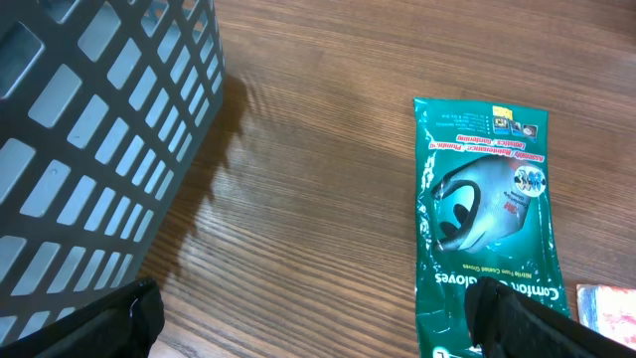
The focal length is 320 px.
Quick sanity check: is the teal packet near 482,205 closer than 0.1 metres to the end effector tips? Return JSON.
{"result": false}

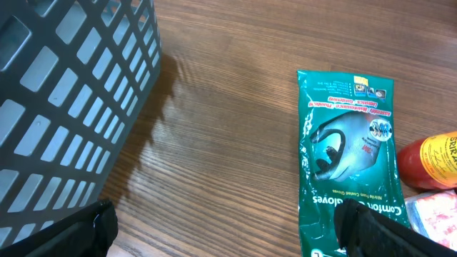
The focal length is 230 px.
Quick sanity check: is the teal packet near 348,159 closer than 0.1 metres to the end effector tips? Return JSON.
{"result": false}

